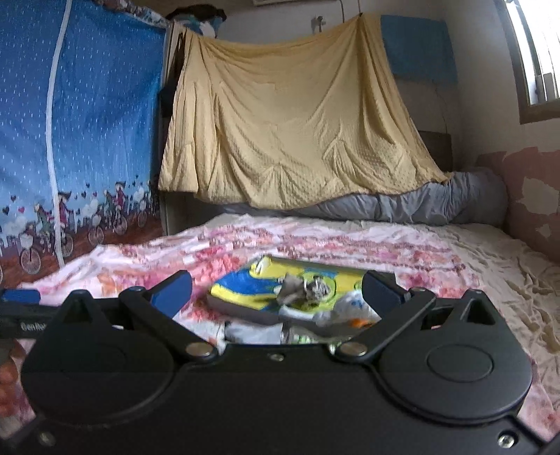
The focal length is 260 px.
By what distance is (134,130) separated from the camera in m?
1.18

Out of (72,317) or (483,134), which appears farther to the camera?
(483,134)

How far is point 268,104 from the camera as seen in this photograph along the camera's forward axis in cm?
155.8

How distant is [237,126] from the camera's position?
4.873ft

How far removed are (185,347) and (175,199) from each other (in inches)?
64.03

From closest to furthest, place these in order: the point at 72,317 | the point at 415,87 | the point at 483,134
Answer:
the point at 72,317 → the point at 483,134 → the point at 415,87

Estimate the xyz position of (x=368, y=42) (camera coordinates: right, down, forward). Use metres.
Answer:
(0.634, -1.391, 1.483)

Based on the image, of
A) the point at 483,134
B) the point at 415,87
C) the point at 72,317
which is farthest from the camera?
the point at 415,87

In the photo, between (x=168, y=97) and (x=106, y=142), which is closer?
(x=106, y=142)

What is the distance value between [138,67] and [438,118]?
2020mm

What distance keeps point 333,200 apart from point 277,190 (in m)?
0.29

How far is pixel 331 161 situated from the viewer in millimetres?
1395

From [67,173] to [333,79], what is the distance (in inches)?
64.77

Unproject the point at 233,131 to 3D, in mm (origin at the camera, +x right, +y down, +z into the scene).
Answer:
(-288, -591, 1453)

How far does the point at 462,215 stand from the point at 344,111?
970 millimetres

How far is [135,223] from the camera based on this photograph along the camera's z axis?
1.27m

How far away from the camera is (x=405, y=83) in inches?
61.83

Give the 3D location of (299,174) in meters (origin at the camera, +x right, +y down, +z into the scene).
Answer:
(0.091, -0.298, 1.339)

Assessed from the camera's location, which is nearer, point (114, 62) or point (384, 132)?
point (114, 62)

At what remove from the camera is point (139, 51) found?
3.463 feet

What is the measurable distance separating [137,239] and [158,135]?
25.48 inches

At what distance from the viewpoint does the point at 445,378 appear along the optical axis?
0.04m

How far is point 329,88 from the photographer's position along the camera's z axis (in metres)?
1.54
